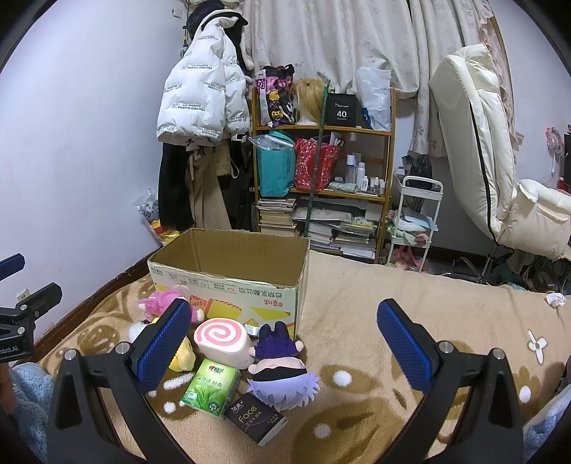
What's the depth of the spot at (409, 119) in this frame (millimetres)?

971

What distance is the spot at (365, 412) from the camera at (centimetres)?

19.9

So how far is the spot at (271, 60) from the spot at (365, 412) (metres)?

1.477

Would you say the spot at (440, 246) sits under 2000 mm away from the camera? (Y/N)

Y

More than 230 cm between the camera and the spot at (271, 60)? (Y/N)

N

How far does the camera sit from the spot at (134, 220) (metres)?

1.043

